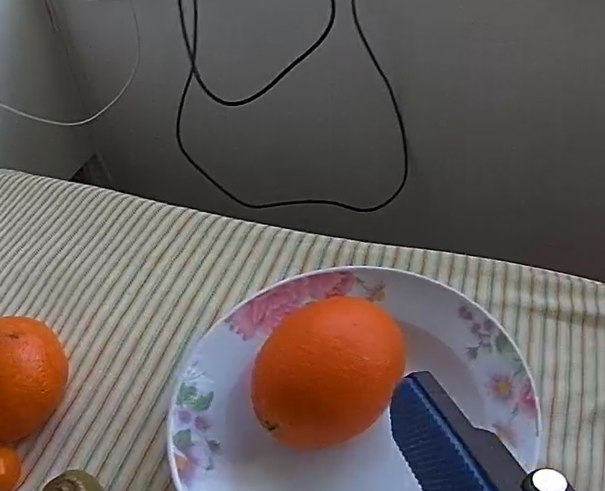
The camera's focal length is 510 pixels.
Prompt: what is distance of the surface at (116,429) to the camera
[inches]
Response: 9.9

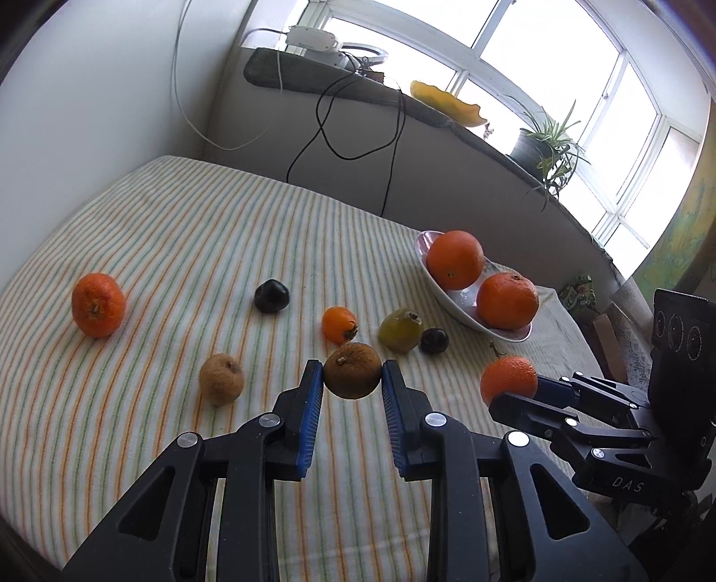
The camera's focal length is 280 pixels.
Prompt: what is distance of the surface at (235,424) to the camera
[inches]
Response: 5.0

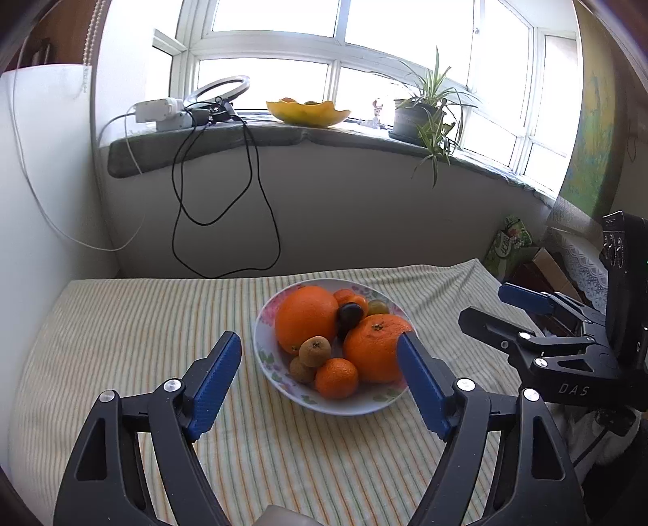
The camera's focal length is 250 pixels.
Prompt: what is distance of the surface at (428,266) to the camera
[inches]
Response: 16.8

